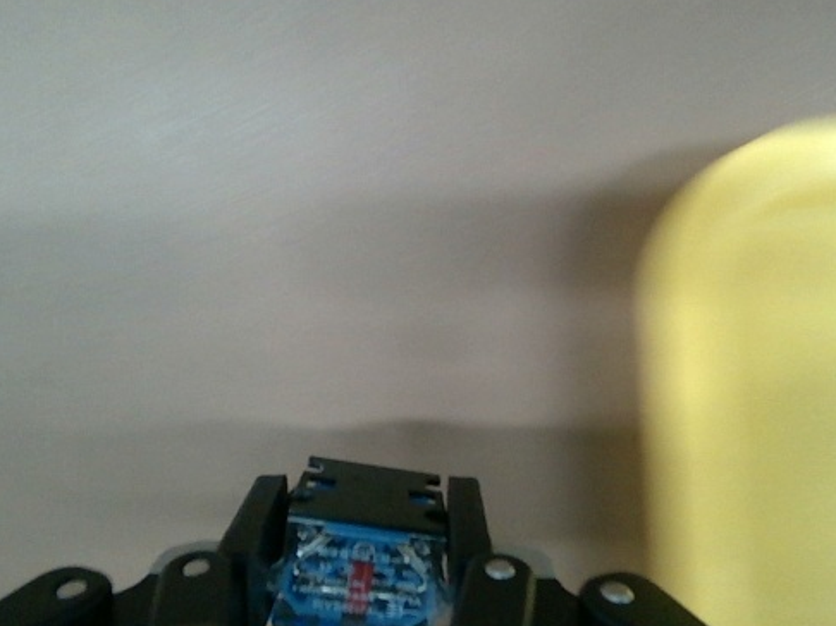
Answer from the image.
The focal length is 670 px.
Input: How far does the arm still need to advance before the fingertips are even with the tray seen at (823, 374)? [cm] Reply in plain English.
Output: The approach-axis offset between the TCP and the tray seen at (823, 374) is 2.6 cm.
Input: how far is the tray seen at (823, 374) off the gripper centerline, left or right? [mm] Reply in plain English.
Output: Taken left-right from the claw, the tray seen at (823, 374) is located 127 mm to the right.
